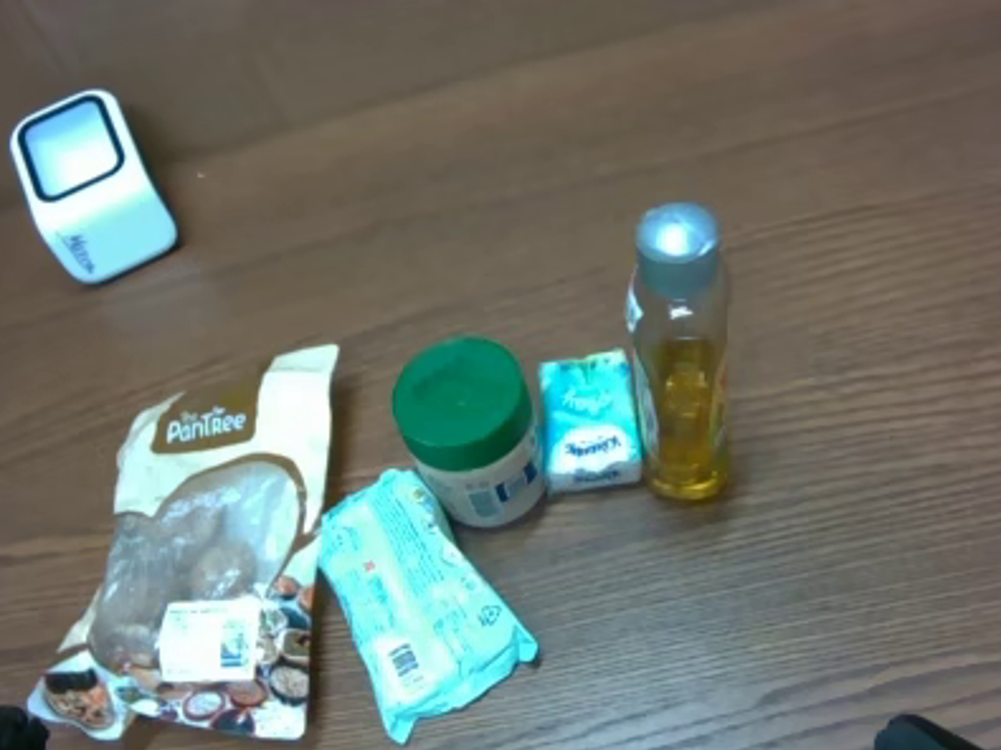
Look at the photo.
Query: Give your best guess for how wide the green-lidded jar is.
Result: around 6.1cm
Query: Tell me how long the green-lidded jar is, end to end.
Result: around 9.7cm
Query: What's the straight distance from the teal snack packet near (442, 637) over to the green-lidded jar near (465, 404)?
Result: around 11.0cm
